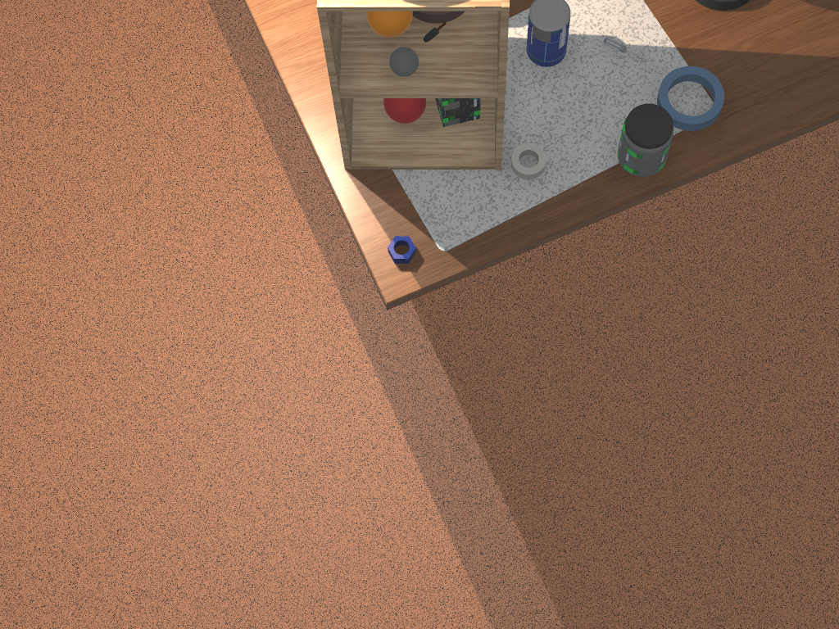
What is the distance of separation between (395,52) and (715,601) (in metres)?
1.460

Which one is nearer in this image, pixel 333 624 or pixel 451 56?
pixel 451 56

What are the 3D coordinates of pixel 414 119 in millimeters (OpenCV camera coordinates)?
(-9, -312, 2470)

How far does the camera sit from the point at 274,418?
328.5cm

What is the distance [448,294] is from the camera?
11.057 ft

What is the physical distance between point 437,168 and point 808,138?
4.319ft

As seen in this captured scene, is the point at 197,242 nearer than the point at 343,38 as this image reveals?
No

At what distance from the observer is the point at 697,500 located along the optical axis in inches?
125.89

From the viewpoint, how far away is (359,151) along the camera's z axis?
248.6cm

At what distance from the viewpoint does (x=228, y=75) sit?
357.1 centimetres

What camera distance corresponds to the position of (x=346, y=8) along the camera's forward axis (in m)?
2.026

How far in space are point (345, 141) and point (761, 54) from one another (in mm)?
711

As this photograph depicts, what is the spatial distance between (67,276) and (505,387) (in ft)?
3.271

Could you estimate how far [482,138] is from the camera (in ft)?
8.162

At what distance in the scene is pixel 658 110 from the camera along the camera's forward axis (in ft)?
7.813

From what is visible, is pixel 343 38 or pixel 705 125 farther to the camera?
pixel 705 125

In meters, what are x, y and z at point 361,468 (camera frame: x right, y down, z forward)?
(-0.121, 0.324, 3.242)

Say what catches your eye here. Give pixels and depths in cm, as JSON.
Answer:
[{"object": "can", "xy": [548, 32], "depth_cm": 243.2}]
